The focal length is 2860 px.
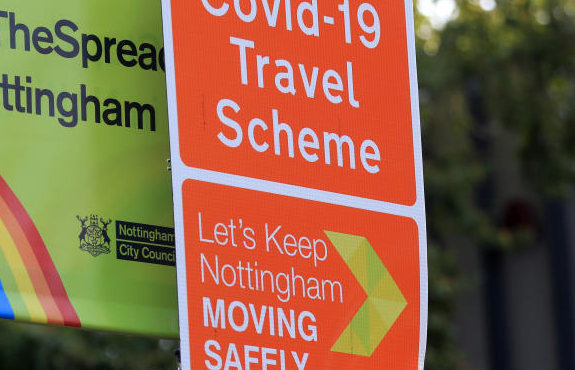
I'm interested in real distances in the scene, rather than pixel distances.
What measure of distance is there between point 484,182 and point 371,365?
2672 cm

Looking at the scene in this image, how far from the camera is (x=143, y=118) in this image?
8906 mm

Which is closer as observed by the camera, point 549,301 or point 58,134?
point 58,134

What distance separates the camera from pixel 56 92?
8682mm

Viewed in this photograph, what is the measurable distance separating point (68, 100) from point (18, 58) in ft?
0.69

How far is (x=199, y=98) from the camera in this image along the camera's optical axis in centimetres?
830

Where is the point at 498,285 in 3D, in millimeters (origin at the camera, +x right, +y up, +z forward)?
(2576, -1227, 35007)

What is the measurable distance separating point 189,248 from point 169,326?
0.58 meters

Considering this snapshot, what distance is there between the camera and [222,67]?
8.47 metres

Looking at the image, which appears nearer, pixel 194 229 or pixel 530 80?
pixel 194 229

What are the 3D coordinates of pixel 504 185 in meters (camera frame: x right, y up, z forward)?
(2.64, -0.01, 34.85)

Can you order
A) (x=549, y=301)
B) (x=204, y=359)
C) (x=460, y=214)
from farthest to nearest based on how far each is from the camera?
(x=549, y=301) > (x=460, y=214) > (x=204, y=359)

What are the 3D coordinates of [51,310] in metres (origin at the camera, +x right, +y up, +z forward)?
(-0.67, -0.36, 8.11)

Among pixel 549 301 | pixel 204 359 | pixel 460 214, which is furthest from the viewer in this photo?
pixel 549 301

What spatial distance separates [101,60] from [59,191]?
21.8 inches

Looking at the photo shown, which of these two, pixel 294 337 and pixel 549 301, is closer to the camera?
pixel 294 337

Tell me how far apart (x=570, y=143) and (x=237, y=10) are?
20572 mm

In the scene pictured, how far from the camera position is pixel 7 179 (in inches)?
329

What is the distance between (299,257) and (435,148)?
74.6 ft

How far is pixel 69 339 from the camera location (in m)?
23.4

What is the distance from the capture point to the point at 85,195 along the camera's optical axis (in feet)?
28.0

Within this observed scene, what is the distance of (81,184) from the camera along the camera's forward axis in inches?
337

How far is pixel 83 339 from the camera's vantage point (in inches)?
943
